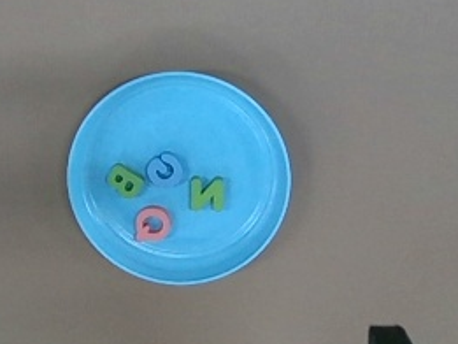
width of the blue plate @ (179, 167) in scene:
19.7 cm
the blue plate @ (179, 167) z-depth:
61.6 cm
